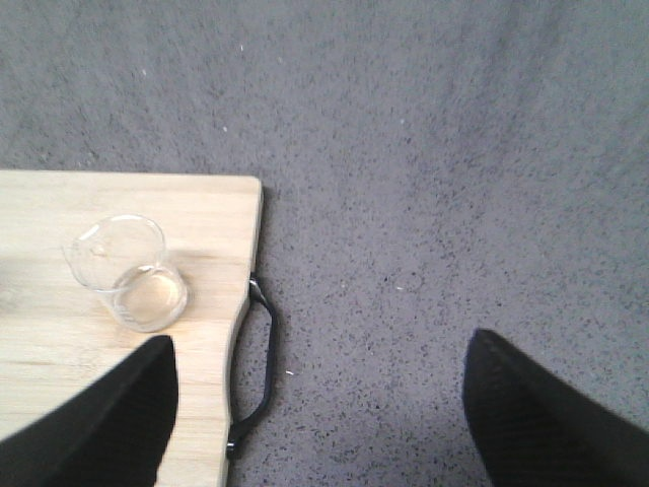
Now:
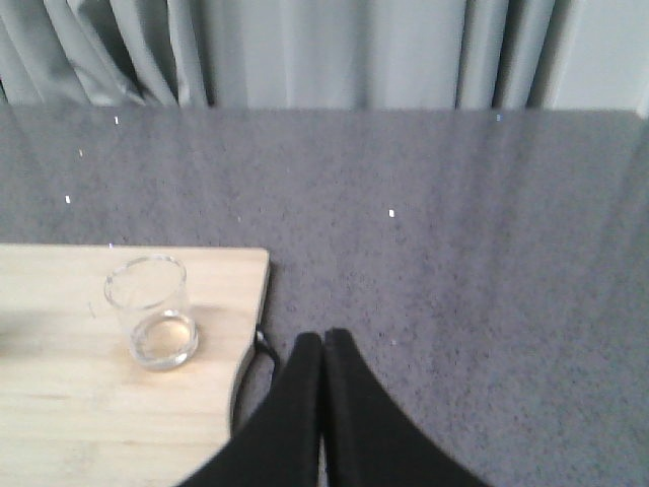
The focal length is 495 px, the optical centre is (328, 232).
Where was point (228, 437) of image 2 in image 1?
[229, 410]
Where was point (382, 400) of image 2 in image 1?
on the gripper
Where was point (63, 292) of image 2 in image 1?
[31, 232]
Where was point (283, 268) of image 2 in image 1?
[278, 195]
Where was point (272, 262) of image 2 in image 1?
[265, 188]
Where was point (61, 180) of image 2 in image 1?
[12, 72]
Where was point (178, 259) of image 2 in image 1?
[158, 188]
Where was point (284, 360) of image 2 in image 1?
[282, 313]
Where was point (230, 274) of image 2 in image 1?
[218, 209]
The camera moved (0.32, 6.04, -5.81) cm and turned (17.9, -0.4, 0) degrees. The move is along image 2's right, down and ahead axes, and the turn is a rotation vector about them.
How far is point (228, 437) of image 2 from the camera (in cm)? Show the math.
In image 1: (229, 410)
Lens distortion: small
Corrected for the turn = (229, 410) rotated by (-17.9, 0.4, 0) degrees = (214, 614)
Parallax in y = 614 - 437 = 177 px
Pixels from centre = 614 - 232 = 382 px
Depth = (focal length × move down - pixels from centre × move ahead) / parallax = (495 × 6.04 - 382 × (-5.81)) / 177 = (2989.8 - (-2219.42)) / 177 = 5209.22 / 177 = 29.4 cm
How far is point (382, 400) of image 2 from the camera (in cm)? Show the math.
In image 1: it moves with the camera, so can't triangulate
Depth ≈ 8.4 cm
